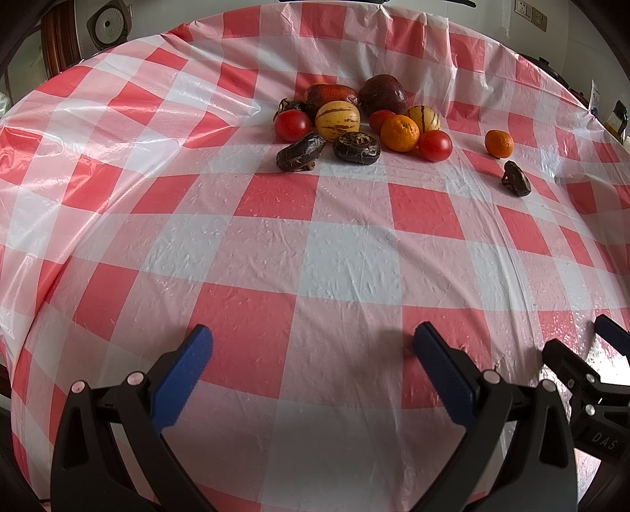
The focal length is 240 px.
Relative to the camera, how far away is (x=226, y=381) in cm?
9.9

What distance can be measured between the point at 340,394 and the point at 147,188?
0.242 meters

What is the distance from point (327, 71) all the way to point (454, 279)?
29.9 centimetres

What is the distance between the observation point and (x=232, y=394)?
9.6 centimetres

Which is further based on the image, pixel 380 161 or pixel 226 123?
pixel 226 123

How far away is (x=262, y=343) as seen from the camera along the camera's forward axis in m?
0.112

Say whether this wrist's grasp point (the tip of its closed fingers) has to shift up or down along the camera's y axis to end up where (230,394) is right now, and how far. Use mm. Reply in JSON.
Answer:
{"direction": "down", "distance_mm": 28}

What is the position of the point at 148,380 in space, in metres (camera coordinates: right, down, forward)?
(-0.057, 0.042, 0.061)

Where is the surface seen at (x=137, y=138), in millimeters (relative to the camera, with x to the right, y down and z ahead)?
(-186, -127, 180)

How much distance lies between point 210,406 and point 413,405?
9.5 cm

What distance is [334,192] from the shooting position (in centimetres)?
17.9

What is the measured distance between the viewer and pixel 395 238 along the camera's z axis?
15.1 centimetres

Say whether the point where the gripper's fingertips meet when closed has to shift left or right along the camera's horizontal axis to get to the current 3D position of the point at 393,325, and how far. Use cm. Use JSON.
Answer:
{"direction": "right", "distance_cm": 4.0}

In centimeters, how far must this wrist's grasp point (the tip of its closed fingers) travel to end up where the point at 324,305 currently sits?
1.4

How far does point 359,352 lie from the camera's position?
109mm

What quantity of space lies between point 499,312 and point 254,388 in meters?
0.147

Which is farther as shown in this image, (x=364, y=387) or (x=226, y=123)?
(x=226, y=123)

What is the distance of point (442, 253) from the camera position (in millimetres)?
144

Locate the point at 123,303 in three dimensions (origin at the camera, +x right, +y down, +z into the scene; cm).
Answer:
(-12.6, 2.9, 12.0)

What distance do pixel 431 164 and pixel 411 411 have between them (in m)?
0.218

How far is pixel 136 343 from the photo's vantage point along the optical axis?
106 millimetres

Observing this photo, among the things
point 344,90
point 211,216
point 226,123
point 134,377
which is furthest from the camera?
point 226,123

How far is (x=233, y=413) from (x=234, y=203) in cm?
14.1

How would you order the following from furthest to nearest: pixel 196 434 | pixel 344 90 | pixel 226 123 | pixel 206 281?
pixel 226 123
pixel 344 90
pixel 206 281
pixel 196 434

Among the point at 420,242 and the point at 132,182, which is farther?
the point at 132,182

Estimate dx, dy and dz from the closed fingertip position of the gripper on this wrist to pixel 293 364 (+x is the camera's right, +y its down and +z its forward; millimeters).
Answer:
(-10, 15, -25)

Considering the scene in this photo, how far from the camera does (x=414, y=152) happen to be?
0.223 m
